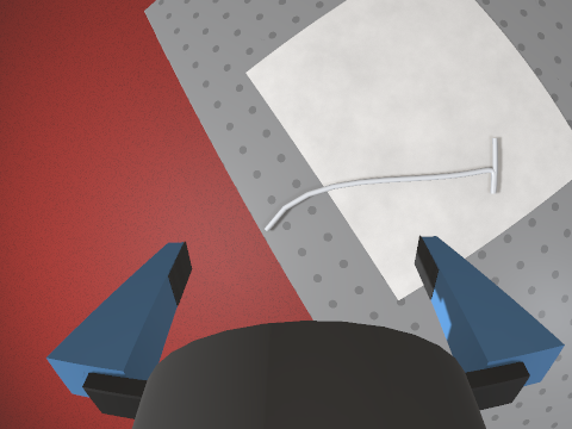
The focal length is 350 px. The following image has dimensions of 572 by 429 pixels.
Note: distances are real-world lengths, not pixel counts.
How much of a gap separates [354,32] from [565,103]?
0.953 feet

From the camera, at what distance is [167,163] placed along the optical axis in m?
1.447

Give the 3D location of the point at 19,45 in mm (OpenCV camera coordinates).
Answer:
(-1904, -1178, 1816)

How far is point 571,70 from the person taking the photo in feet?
1.070

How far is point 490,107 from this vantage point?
36.5 centimetres

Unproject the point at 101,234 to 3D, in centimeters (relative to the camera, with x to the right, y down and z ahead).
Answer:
(-91.1, 9.6, 159.0)

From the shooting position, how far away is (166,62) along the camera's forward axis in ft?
4.691

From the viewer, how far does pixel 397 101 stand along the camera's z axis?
39.9cm

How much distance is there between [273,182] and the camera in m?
0.453

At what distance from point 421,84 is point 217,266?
1165 mm

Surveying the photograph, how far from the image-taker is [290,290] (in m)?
1.318

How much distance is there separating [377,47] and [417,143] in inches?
5.27

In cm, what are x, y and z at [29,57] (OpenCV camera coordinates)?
(-172.6, -103.1, 177.0)

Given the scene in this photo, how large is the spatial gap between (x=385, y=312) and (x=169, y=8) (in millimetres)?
559

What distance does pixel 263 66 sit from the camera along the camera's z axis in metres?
0.446

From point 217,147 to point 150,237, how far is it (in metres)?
1.158

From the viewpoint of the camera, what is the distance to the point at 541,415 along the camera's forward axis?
0.357m
